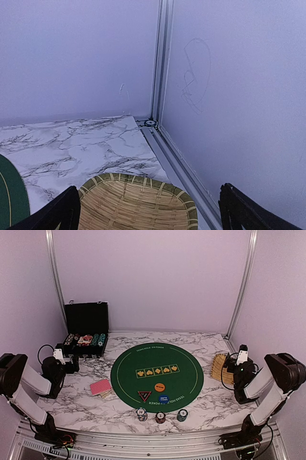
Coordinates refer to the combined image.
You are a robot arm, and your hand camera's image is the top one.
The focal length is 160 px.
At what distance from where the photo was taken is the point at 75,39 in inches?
14.98

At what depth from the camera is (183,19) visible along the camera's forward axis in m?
0.354

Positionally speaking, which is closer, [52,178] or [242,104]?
[242,104]

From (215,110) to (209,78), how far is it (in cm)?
6.1

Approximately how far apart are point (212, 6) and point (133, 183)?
0.336 meters

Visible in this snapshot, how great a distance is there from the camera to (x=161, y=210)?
208 mm

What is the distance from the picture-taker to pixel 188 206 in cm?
19.8

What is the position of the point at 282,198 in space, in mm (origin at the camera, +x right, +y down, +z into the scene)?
(178, 113, 149)

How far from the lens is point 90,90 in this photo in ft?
1.495

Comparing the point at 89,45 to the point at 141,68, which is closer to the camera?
the point at 89,45

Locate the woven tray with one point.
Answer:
(136,204)

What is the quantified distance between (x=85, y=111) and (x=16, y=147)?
0.760ft

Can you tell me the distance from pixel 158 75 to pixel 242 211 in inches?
17.73

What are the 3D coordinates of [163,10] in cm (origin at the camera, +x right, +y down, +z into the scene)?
(4.0, -29.0, 40.2)

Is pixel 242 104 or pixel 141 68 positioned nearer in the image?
pixel 242 104

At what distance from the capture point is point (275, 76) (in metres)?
0.162

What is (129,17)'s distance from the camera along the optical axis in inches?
15.72

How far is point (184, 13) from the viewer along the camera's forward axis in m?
0.340
